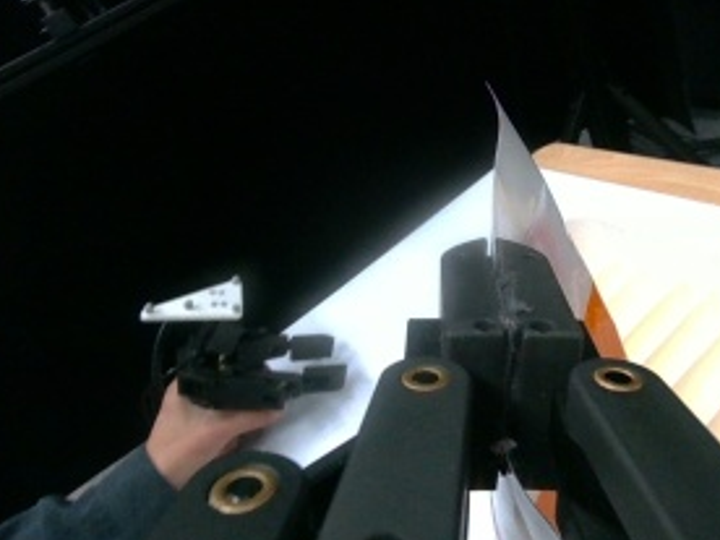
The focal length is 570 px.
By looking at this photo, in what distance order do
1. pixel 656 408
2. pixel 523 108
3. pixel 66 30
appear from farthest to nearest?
pixel 523 108
pixel 66 30
pixel 656 408

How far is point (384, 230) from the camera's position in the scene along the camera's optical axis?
4.520 ft

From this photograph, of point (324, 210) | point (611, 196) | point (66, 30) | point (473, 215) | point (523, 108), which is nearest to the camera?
point (611, 196)

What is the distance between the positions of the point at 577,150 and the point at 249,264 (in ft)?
2.547

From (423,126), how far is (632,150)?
0.673 m

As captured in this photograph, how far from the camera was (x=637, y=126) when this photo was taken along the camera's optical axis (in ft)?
4.874

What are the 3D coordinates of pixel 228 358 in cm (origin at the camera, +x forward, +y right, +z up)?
(48.0, -10.5, -7.2)

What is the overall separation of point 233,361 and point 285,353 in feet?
0.232

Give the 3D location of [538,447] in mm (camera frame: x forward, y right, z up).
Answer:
(82, 27, -26)

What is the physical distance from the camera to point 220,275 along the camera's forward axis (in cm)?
123.5

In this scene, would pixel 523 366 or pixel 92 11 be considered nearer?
pixel 523 366

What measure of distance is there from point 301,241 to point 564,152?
720 millimetres

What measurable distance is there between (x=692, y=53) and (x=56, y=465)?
1847mm

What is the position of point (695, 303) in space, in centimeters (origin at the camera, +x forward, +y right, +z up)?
(32.9, 20.9, -2.1)

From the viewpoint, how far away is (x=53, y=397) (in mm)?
1158

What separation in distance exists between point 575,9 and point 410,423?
149.6 cm

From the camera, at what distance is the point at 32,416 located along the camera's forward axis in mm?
1151

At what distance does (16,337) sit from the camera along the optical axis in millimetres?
1101

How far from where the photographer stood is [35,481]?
1186 mm

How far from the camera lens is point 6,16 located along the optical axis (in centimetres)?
102.0

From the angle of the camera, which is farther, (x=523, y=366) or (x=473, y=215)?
(x=473, y=215)

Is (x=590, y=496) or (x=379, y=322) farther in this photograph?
(x=379, y=322)

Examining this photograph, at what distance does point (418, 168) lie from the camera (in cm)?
137.3
